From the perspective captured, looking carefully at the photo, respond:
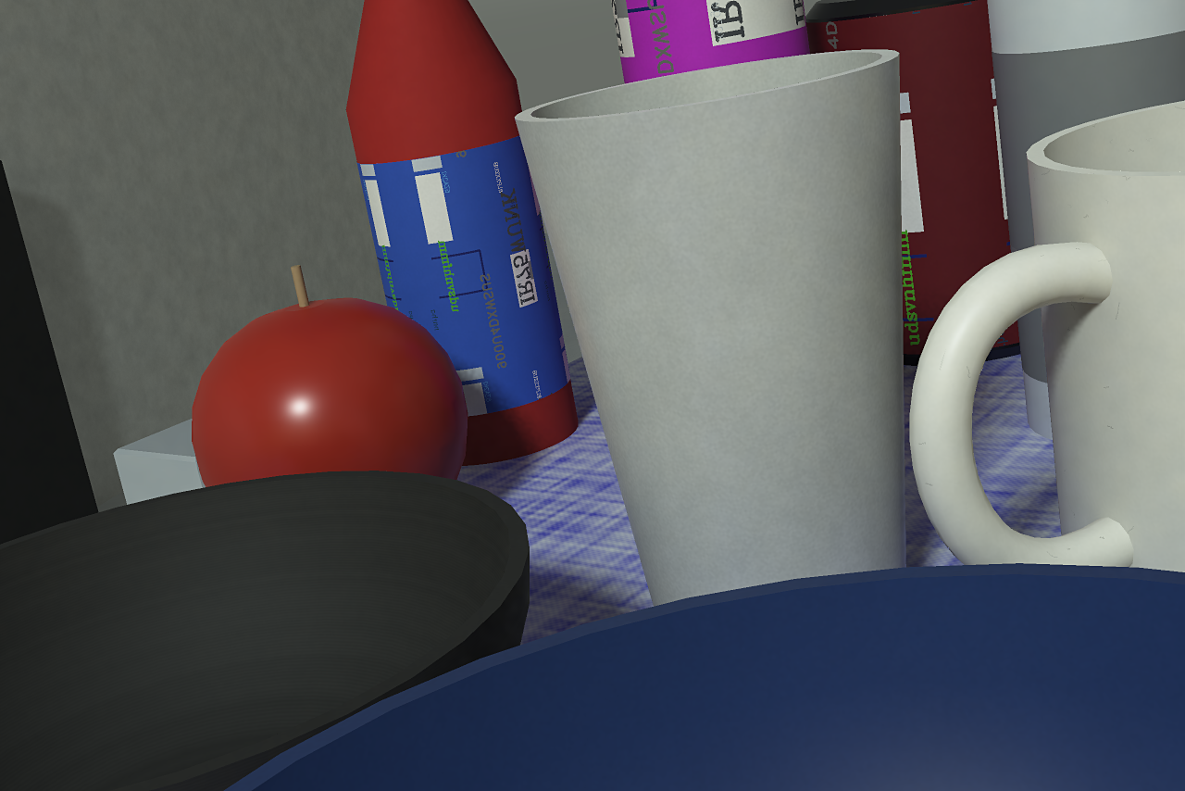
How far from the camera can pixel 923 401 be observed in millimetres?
241

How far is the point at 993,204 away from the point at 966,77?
0.037 meters

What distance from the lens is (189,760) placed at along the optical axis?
281 mm

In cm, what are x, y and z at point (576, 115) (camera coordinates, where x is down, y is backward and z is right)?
(-5.6, -30.0, -0.3)

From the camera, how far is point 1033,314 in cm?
37.3

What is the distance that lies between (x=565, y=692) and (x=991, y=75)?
0.306 m

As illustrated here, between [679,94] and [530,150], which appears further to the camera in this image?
[679,94]

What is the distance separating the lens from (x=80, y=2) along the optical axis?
12.131 feet

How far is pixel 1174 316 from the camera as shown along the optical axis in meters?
0.238

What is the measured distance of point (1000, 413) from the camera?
1.330 feet

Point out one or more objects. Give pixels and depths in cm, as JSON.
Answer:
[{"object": "mug", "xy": [1087, 351], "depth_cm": 25.6}]

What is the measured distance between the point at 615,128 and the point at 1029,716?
12.2 cm

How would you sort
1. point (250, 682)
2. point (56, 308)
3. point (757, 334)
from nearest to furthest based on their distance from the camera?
point (757, 334)
point (250, 682)
point (56, 308)

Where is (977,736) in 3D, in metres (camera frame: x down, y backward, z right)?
(0.039, -0.173, 0.044)

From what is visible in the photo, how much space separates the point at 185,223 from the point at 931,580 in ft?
13.315

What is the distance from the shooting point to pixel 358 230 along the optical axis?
491.7 cm

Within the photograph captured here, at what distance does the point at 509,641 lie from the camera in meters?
0.227

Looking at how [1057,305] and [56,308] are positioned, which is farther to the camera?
[56,308]
